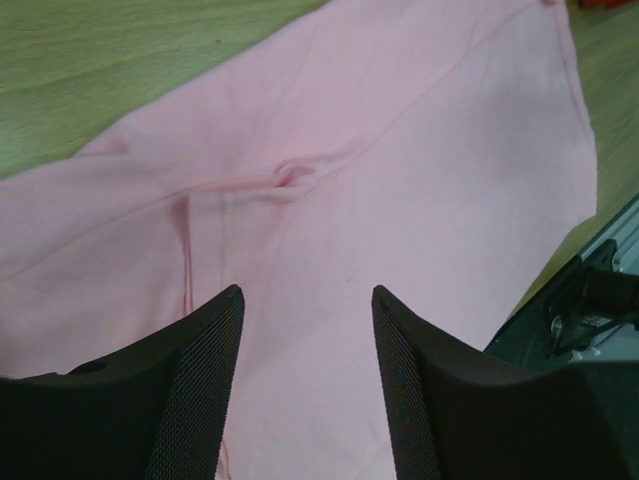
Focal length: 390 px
Operator: Need depth of the pink cloth at pixel (x=397, y=144) from the camera. A rough figure will do.
Robot: Around 30 centimetres.
Operator: so is the pink cloth at pixel (x=397, y=144) left of the tool tip or what
Robot: no
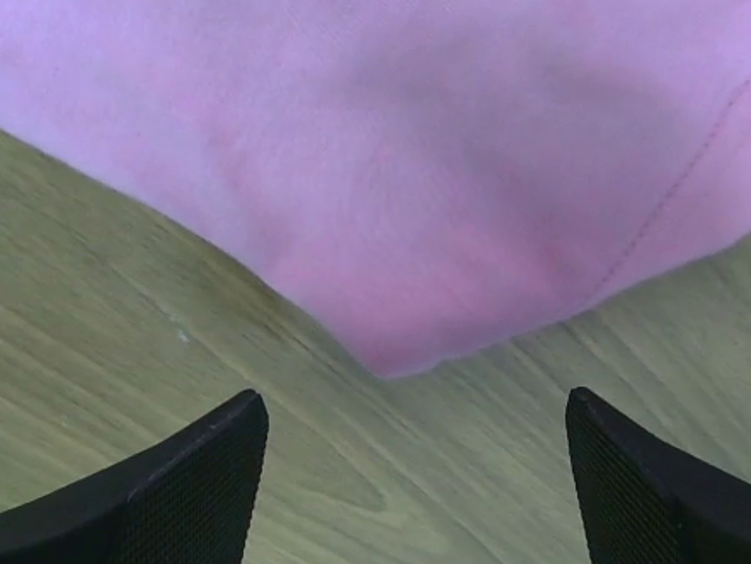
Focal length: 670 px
Operator: Need depth of the cloth at pixel (x=455, y=120) from the camera. A rough figure will do.
Robot: Around 13 centimetres.
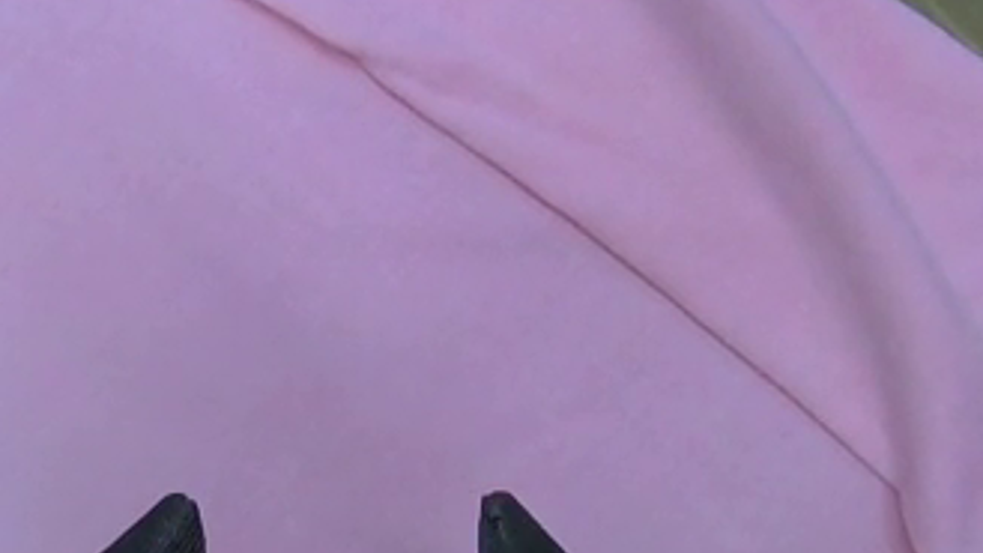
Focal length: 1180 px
Operator: Need depth of the pink cloth at pixel (x=19, y=91) from the camera. A rough figure will do.
Robot: Around 28 centimetres.
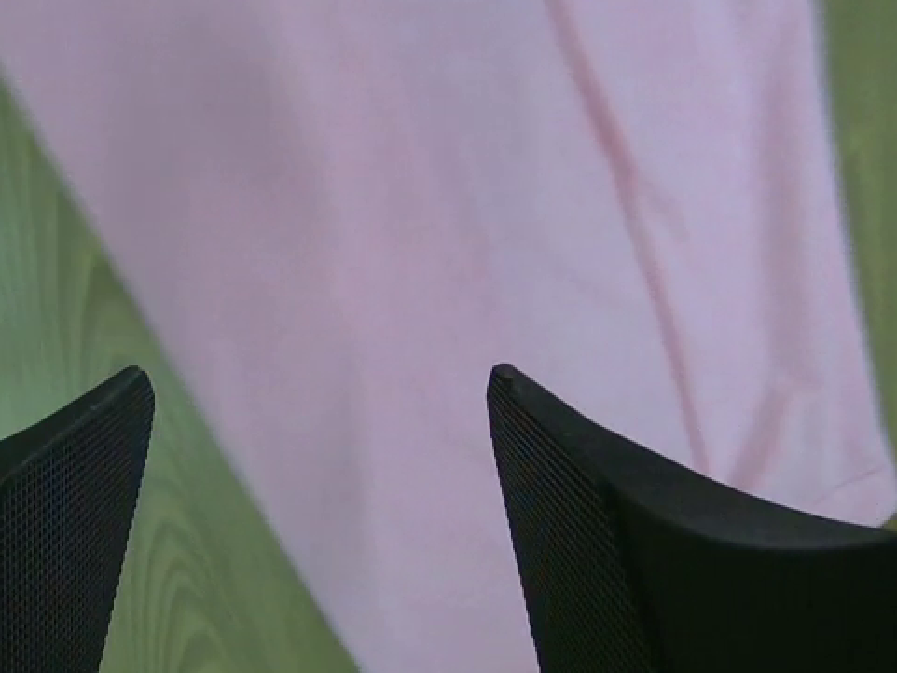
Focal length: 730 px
Operator: Need depth of the pink cloth at pixel (x=407, y=112) from the camera. A rough figure will do.
Robot: Around 23 centimetres.
